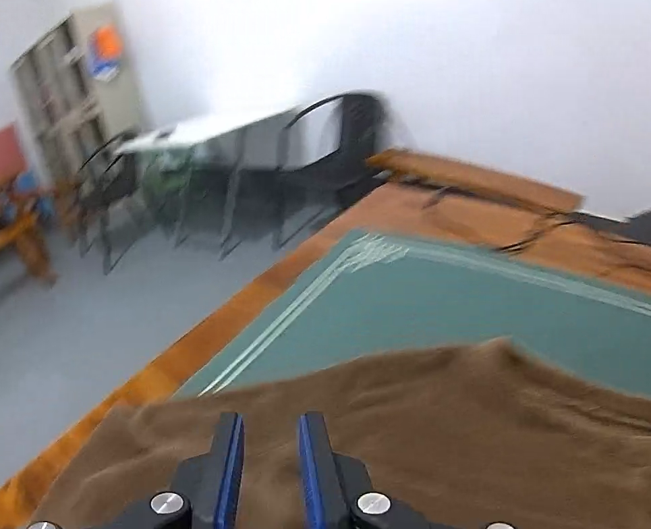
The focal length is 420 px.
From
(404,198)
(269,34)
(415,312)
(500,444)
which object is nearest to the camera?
(500,444)

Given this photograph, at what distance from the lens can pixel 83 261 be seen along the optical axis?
7.774ft

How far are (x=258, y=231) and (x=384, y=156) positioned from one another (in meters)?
0.86

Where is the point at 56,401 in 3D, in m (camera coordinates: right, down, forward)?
(-1.070, 0.531, 1.339)

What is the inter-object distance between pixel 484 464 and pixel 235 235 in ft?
7.23

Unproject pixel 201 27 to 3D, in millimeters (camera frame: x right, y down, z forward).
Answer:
(-707, -1506, 2206)

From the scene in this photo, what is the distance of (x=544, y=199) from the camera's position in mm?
1366

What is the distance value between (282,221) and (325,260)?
184.6 cm

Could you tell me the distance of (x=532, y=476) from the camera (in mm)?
234

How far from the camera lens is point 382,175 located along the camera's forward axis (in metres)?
2.14

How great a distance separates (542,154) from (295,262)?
1588mm

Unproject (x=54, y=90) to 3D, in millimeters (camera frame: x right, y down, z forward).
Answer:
(-2175, -1554, 2713)

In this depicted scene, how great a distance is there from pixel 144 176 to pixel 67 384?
1760 millimetres

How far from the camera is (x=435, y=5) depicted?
5.087 feet

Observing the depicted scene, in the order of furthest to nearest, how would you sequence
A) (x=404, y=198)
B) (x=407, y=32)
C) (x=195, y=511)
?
(x=407, y=32) > (x=404, y=198) > (x=195, y=511)

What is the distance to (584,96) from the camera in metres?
1.41

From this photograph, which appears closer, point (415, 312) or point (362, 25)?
point (415, 312)

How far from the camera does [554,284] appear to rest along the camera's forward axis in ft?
1.42

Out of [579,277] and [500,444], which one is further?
[579,277]

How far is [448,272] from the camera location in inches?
18.73

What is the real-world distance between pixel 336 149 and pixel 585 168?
1.29 m

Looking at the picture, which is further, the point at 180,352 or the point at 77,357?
the point at 77,357

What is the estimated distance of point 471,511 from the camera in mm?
220
